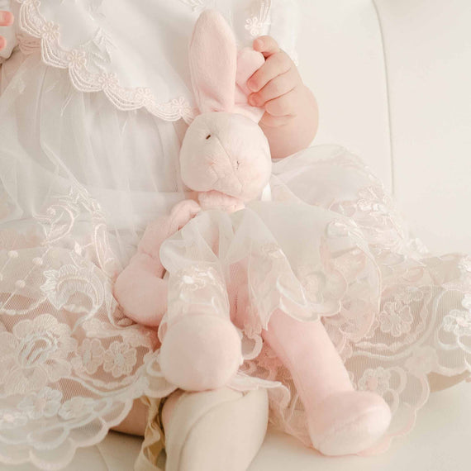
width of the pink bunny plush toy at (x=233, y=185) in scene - 0.101 m
